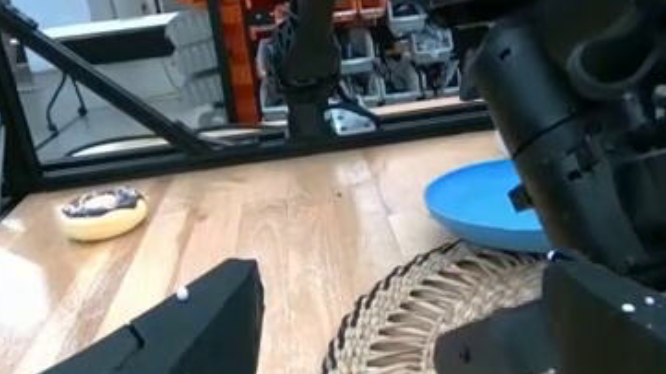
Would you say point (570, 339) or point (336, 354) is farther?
point (336, 354)

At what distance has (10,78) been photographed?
702mm

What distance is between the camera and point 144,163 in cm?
75.8

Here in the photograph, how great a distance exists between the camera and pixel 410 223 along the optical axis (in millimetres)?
542

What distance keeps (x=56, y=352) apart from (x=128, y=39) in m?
4.534

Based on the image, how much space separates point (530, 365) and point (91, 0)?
5328 mm

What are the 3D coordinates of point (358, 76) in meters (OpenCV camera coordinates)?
(0.105, -0.447, 2.403)

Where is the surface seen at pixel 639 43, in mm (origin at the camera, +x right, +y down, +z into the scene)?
(99, -47, 189)

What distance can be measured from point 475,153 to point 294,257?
0.939ft

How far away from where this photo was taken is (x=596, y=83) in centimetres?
20.7

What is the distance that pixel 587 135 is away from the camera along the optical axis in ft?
0.744

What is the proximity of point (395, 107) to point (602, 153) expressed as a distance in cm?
63.4

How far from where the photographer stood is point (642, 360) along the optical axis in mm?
75

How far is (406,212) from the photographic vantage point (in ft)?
1.849

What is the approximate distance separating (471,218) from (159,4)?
486.4 cm

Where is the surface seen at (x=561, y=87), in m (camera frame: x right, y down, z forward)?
(0.090, -0.039, 0.231)

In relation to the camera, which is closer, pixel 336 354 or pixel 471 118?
pixel 336 354

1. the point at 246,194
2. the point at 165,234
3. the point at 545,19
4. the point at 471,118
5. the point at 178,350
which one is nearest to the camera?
the point at 178,350

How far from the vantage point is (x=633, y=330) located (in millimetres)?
76

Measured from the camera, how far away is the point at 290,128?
2.519ft

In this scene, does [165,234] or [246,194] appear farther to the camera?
[246,194]

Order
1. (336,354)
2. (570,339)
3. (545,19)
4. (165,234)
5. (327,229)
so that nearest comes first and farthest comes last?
(570,339)
(545,19)
(336,354)
(327,229)
(165,234)

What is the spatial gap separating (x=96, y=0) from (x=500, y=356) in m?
5.310
